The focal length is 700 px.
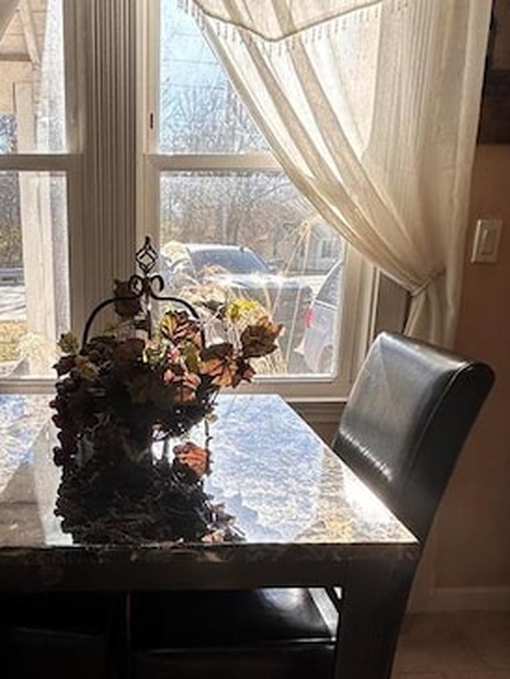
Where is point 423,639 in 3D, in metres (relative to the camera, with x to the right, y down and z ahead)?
(0.52, 0.96, 2.21)

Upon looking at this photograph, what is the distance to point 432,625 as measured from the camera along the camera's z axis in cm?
229

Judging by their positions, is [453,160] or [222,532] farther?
[453,160]

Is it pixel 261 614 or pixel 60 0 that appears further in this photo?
pixel 60 0

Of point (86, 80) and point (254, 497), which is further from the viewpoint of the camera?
point (86, 80)

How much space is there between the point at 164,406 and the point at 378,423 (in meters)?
0.61

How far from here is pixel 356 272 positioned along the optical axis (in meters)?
2.24

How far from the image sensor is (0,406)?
66.8 inches

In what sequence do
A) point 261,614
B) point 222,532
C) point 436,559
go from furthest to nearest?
point 436,559 → point 261,614 → point 222,532

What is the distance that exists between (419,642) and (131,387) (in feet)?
5.07

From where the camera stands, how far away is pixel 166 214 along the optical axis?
82.3 inches

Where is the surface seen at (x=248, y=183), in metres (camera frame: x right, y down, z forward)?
(-0.04, -0.44, 2.13)

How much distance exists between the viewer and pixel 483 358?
2.29 meters

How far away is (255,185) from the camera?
2.13 metres

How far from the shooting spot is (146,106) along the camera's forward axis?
2020 mm

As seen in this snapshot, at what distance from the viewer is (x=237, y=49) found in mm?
1916

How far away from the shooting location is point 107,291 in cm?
207

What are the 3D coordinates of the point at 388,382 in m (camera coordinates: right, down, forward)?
(0.28, 0.11, 1.63)

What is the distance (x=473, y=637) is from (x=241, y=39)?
1878 millimetres

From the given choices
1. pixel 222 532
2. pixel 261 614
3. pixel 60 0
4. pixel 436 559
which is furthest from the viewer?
pixel 436 559

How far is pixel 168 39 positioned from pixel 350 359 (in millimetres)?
1060

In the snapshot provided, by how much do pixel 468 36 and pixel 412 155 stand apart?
0.31 metres

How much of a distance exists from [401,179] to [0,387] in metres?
1.28
